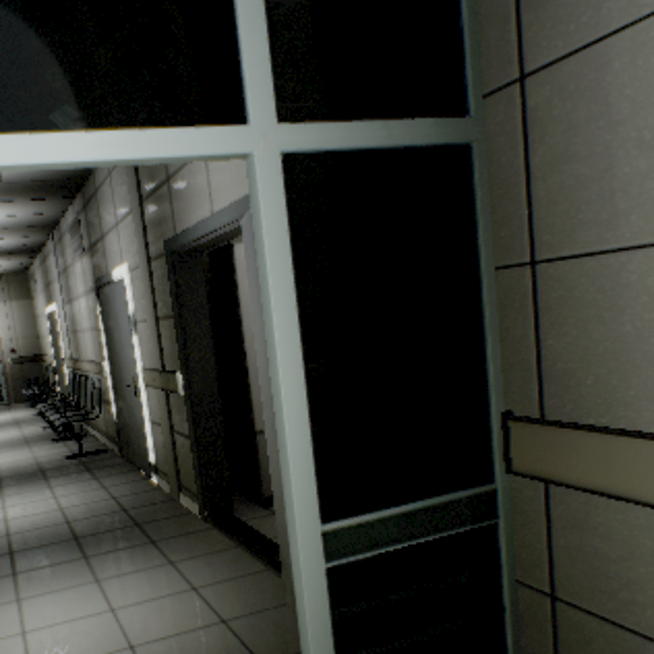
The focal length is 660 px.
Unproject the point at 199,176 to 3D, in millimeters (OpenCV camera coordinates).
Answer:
(-831, -934, 4224)

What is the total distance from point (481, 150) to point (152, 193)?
143 inches

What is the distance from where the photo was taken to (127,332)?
6524 millimetres

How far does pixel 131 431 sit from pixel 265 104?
587 centimetres

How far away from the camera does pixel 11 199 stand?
25.2 ft

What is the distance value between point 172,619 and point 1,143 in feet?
8.98

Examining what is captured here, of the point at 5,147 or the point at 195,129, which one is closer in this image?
the point at 5,147

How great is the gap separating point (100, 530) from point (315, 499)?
3755 millimetres

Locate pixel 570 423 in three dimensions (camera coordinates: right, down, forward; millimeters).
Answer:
(621, 266, 1896)

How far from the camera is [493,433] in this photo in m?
2.14

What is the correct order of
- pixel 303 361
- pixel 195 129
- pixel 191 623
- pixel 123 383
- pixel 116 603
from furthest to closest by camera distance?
1. pixel 123 383
2. pixel 116 603
3. pixel 191 623
4. pixel 303 361
5. pixel 195 129

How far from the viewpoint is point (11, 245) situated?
36.8 feet

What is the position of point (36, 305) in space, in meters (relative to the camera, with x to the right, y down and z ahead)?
(-7.09, -0.56, 15.23)

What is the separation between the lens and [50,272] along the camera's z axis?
11.7 metres

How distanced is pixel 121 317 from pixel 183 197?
256cm

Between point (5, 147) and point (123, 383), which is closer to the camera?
point (5, 147)

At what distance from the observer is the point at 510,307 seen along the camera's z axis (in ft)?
6.87

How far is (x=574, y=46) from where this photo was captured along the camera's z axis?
185 centimetres

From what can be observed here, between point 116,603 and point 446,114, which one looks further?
point 116,603

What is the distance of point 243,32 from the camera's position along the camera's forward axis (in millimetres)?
1751

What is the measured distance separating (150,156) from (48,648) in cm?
269

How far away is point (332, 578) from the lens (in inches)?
73.9

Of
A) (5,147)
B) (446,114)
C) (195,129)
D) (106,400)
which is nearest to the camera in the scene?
(5,147)
